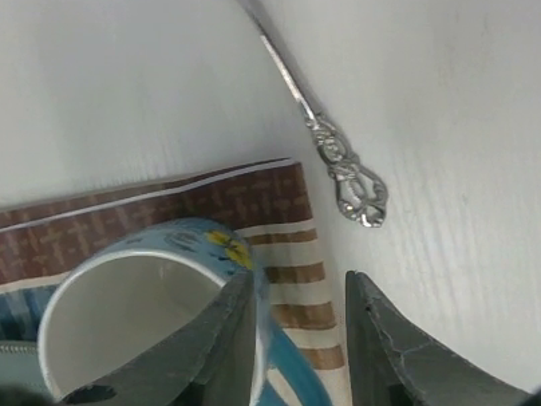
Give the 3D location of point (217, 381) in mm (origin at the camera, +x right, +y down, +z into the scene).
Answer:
(-8, 27, 86)

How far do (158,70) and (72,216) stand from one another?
0.287ft

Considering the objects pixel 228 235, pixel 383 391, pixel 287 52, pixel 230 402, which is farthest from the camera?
pixel 287 52

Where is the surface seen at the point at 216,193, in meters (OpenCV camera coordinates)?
(-0.027, -0.005, 0.297)

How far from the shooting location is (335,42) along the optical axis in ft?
0.919

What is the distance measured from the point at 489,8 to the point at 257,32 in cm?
11.1

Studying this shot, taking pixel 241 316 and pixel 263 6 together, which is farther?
pixel 263 6

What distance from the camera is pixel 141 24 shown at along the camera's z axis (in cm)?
28.8

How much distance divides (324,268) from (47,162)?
154 mm

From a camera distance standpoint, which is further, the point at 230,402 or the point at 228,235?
the point at 228,235

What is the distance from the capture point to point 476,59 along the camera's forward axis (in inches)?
10.82

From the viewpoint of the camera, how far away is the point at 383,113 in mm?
284

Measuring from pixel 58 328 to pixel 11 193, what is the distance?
0.409ft

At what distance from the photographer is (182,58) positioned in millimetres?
289

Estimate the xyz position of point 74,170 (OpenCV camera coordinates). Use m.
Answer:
(-0.101, -0.016, 0.306)

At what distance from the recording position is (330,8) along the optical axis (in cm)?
27.7

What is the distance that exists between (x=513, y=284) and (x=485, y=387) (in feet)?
0.790

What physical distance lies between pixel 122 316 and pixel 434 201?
160mm

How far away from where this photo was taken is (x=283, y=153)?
0.961 feet

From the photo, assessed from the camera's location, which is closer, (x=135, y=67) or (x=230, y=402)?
(x=230, y=402)

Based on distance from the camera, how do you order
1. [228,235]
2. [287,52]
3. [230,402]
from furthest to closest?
[287,52], [228,235], [230,402]

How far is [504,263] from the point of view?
29.2 centimetres

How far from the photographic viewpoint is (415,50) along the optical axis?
0.277m
